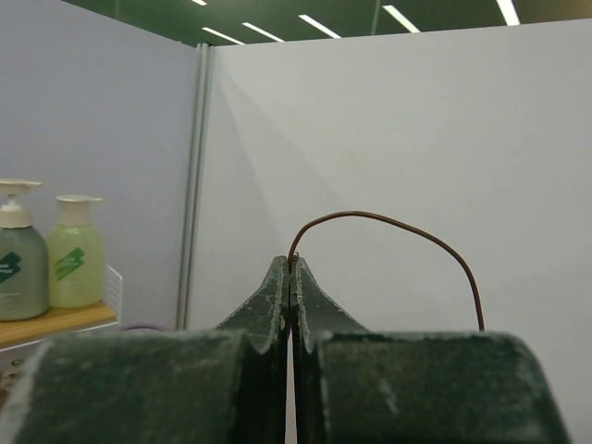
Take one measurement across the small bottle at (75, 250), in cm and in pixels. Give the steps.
Actual span ~ 18.2 cm
Edge pixels: (73, 196), (78, 306)
Span in the image = sqrt((78 - 73)**2 + (306 - 196)**2) = 110 px
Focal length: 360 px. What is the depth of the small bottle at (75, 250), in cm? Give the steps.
Depth = focal length * actual span / span in the image = 360 * 18.2 / 110 = 59.6 cm
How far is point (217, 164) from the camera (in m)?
0.91
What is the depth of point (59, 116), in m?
0.69
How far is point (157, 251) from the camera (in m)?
0.93
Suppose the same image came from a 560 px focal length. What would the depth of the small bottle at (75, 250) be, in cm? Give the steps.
Depth = focal length * actual span / span in the image = 560 * 18.2 / 110 = 92.7 cm
